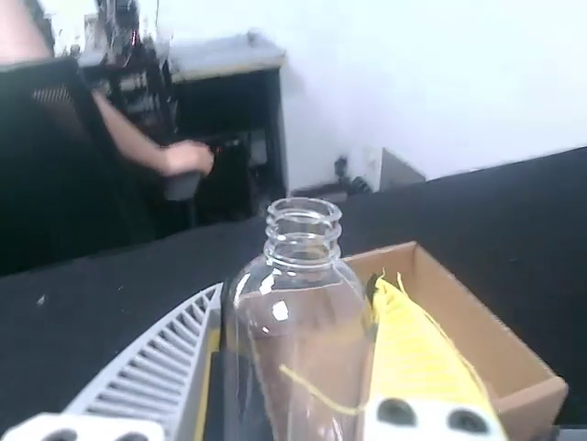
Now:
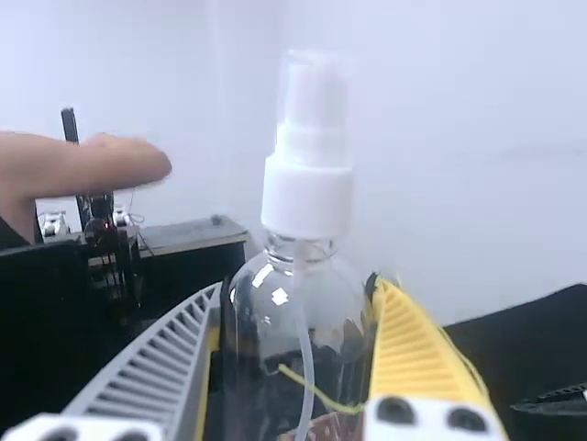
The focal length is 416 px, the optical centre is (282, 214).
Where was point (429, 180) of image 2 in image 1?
out of view
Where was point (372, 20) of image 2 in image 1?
out of view
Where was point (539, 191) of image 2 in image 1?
out of view
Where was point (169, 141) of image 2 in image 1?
out of view
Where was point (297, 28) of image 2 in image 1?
out of view
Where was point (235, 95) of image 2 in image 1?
out of view
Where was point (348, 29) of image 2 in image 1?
out of view
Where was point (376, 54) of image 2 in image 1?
out of view
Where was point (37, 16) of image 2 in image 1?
out of view
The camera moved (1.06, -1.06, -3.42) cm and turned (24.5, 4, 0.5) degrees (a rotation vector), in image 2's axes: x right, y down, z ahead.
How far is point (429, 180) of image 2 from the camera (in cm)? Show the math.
Same point in image 1: out of view, so can't triangulate
Depth by eye ≈ 86.0 cm
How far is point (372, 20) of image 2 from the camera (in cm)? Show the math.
Same point in image 1: out of view, so can't triangulate
Depth by eye ≈ 92.3 cm
